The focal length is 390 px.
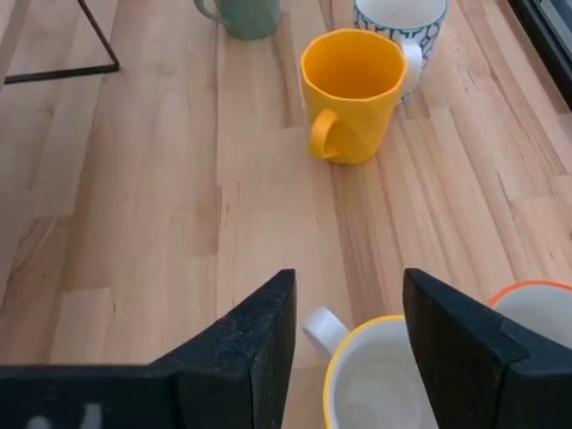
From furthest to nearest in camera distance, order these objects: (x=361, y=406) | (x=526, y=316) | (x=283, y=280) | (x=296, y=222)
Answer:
1. (x=296, y=222)
2. (x=361, y=406)
3. (x=526, y=316)
4. (x=283, y=280)

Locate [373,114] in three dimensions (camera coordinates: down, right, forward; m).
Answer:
(-0.084, 0.074, 0.319)

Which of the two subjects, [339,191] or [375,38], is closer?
[375,38]

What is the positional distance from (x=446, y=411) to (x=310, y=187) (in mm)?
313

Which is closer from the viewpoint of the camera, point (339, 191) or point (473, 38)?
point (339, 191)

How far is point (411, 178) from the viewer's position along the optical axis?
37.8 cm

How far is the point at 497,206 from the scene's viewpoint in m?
0.35

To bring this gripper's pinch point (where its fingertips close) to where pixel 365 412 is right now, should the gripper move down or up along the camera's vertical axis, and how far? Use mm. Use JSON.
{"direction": "down", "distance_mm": 115}

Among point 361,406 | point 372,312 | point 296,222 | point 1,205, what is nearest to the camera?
point 361,406

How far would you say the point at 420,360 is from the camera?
0.296 feet

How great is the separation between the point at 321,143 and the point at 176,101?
21.6 cm

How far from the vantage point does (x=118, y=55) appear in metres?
0.50

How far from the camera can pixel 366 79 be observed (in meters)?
0.36

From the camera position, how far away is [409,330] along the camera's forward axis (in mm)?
98

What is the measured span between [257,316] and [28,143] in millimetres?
464

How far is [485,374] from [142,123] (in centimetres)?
44.4

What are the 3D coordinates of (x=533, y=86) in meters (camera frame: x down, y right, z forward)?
(-0.151, 0.291, 0.426)

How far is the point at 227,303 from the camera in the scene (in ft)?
1.10

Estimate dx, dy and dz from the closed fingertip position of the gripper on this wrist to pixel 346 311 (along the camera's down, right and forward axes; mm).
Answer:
(63, 31, 215)

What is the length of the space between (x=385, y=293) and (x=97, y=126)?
0.36 meters

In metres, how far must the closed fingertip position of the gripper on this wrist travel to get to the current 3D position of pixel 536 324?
0.18

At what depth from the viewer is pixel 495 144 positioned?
15.35 inches

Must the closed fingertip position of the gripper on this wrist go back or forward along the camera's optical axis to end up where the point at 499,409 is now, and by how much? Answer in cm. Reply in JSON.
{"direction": "back", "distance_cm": 5.0}

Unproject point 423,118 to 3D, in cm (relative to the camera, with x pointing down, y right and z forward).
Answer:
(-10.6, 15.3, 41.4)

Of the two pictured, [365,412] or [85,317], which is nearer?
[365,412]

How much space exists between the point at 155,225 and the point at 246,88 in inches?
7.56

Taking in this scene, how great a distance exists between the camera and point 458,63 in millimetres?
452
